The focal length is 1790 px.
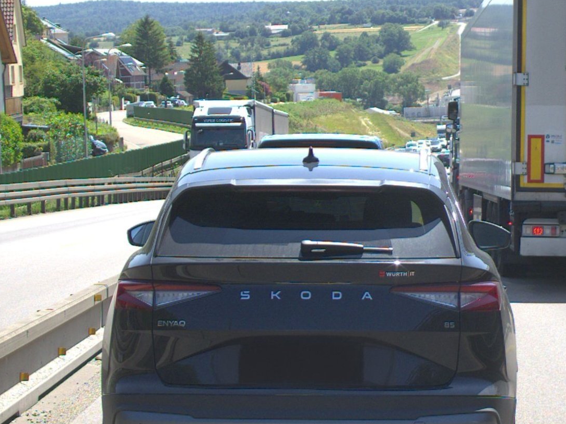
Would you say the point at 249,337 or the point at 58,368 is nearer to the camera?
the point at 249,337

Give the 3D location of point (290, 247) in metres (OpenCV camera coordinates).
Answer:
(0.03, 0.14, 7.10)

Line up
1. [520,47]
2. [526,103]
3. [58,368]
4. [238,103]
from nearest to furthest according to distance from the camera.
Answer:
[58,368], [526,103], [520,47], [238,103]

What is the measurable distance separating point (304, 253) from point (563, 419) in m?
4.33

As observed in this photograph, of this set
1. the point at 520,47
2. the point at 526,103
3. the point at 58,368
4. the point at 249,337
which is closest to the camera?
the point at 249,337

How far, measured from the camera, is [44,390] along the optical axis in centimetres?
1138

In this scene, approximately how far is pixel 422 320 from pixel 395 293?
0.16 m

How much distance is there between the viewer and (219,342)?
274 inches

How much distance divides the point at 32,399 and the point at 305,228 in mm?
4337

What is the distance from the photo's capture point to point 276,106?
2932 inches

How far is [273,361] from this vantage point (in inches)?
276

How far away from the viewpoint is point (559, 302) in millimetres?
19832

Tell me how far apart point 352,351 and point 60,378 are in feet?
17.8

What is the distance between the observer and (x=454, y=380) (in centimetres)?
705

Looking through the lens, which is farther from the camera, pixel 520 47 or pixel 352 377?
pixel 520 47

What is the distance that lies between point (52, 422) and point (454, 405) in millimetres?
4513

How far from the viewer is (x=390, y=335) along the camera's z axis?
693 cm

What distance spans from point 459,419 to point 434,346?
0.30 meters

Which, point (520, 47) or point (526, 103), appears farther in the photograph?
point (520, 47)

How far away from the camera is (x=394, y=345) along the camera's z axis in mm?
6924

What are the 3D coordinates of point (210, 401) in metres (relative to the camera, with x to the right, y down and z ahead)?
(-0.28, 0.74, 7.04)

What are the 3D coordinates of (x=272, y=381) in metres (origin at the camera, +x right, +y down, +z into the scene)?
(-0.04, 0.66, 7.00)

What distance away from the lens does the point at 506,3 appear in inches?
998
